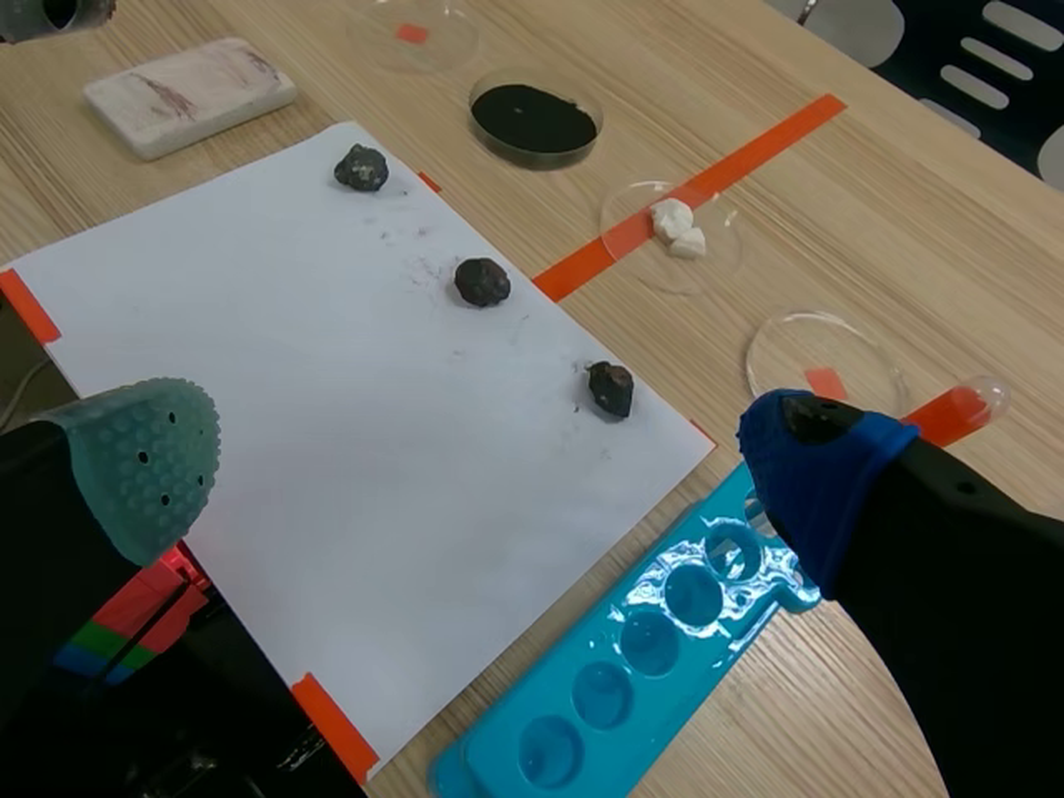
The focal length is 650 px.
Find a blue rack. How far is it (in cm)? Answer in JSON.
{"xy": [690, 589], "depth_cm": 27.2}
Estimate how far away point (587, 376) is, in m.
0.336
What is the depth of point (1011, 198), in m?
0.472
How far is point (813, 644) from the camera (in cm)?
28.4
